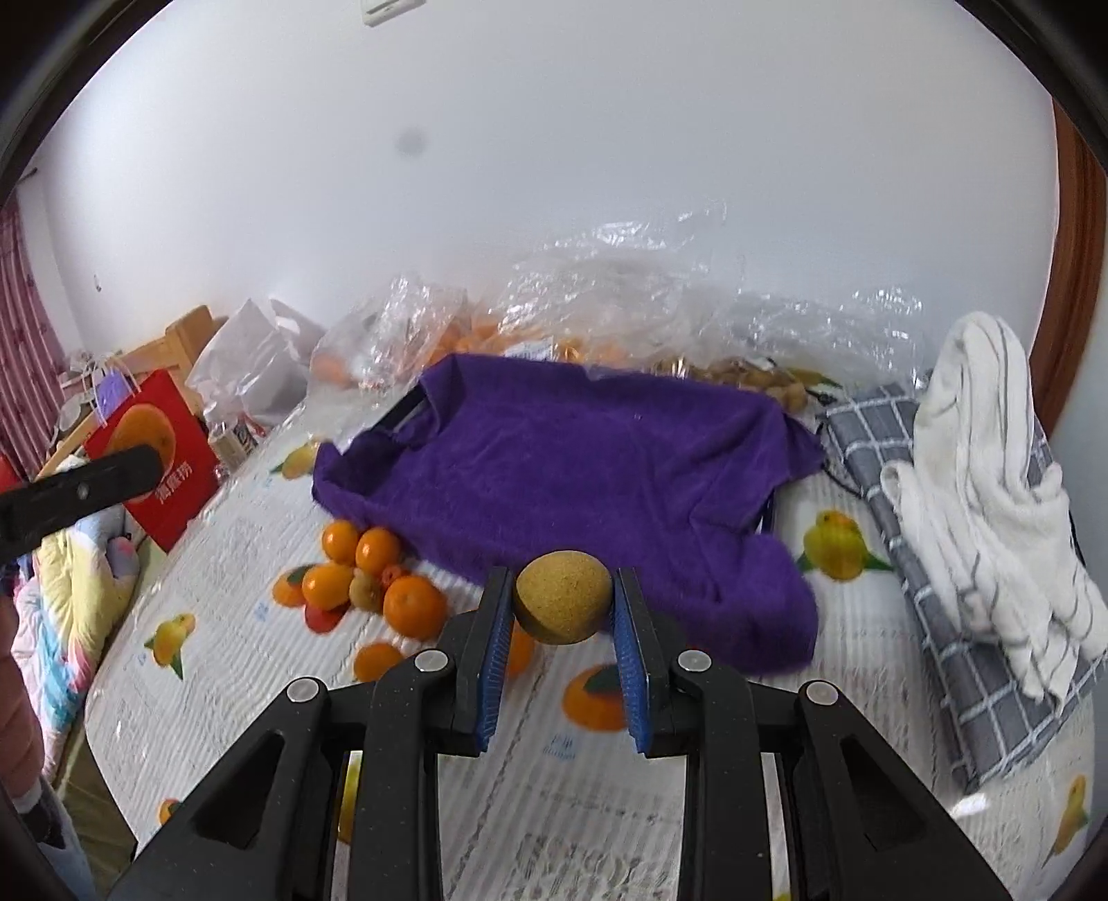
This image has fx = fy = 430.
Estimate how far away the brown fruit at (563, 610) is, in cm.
11.6
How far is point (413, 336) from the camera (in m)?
0.432
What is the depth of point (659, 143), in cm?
31.6
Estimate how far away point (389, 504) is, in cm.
32.6
